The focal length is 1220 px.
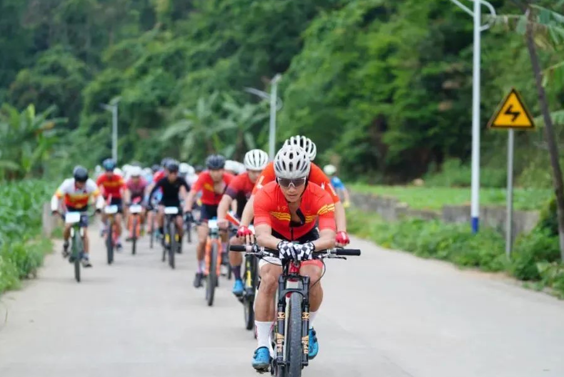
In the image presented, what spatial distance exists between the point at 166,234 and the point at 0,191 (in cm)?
368

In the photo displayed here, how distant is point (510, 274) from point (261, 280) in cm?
1223

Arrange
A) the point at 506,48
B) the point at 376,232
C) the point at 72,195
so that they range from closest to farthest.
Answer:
1. the point at 72,195
2. the point at 376,232
3. the point at 506,48

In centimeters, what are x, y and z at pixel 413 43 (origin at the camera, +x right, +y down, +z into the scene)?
(579, -637, 5398)

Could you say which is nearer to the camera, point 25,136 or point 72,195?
point 72,195

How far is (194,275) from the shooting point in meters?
20.4

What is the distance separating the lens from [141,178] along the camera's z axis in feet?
89.8

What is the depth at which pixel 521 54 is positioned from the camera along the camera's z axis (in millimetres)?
42840

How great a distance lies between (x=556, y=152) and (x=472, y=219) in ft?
18.4

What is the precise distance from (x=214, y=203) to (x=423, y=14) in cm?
4003

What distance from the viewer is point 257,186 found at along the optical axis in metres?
9.41

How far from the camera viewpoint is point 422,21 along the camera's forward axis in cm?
5490

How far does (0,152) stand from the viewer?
3405cm

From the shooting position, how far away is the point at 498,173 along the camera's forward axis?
158ft

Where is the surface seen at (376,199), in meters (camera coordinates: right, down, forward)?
(2.82, 0.33, 36.64)

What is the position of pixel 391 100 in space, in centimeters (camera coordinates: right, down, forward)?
(528, -425, 5929)

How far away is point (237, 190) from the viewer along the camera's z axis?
1356 cm

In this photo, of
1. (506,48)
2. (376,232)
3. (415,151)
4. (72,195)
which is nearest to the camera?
(72,195)

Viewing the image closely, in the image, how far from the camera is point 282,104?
73.0m

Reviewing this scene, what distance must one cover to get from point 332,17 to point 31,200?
149ft

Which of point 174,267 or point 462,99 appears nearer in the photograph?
point 174,267

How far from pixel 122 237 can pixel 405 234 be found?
7.69 m

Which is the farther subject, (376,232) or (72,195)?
(376,232)
